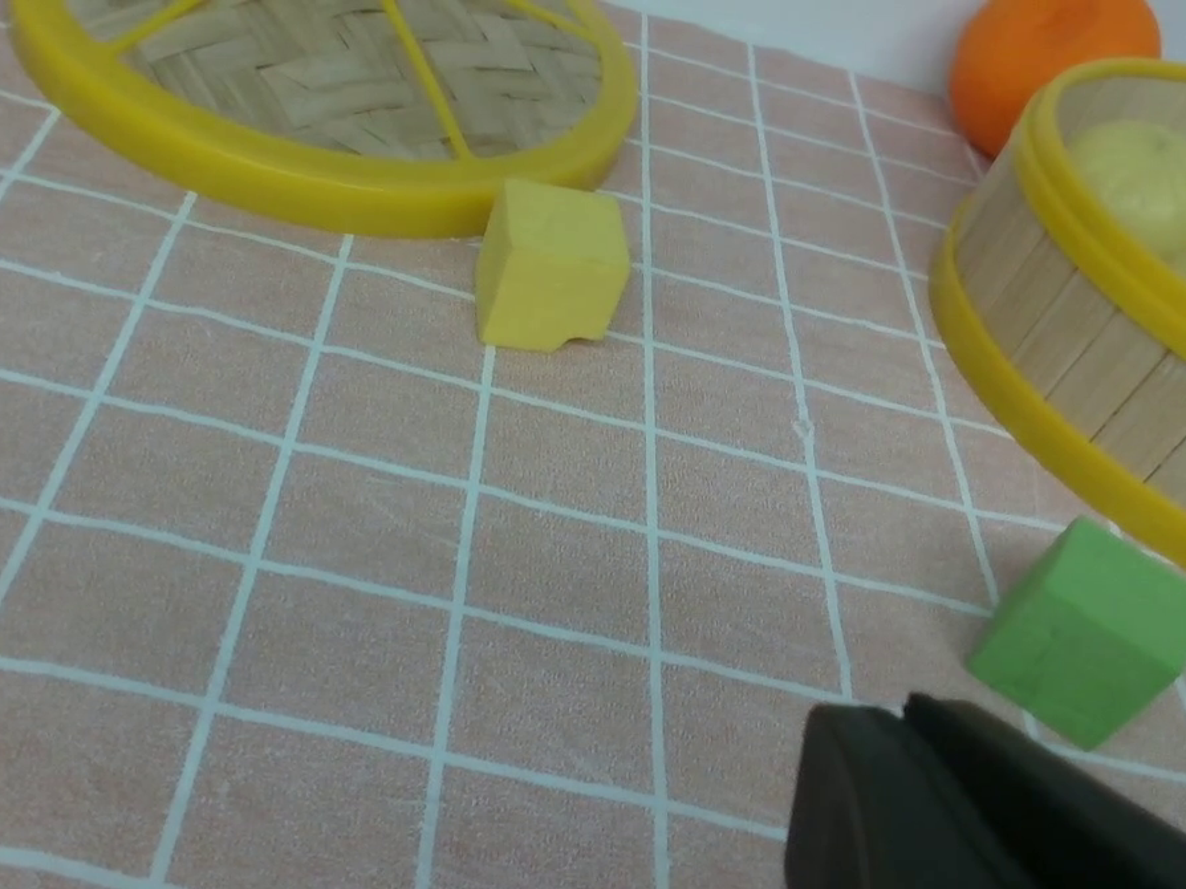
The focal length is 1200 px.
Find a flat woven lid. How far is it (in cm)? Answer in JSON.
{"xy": [374, 67], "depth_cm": 38.1}
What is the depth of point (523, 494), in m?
0.306
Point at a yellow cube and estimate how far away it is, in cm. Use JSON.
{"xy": [551, 280], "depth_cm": 33.0}
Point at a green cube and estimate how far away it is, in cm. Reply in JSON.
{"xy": [1084, 642], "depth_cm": 28.1}
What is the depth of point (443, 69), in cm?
39.2
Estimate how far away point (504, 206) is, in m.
0.335
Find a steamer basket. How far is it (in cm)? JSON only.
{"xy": [1077, 438], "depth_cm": 35.8}
